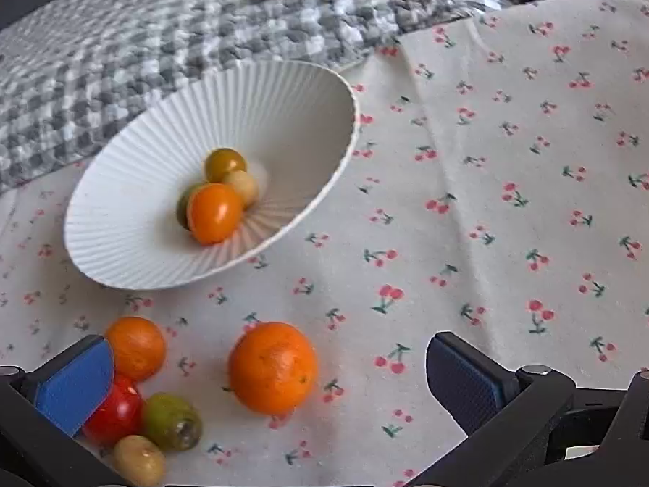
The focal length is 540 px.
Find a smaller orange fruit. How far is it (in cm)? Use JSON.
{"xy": [216, 204], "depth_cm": 31.9}
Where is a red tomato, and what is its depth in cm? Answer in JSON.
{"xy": [115, 420], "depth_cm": 25.3}
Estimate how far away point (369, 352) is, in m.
0.251
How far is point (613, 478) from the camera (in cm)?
5.3
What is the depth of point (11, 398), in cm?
7.9
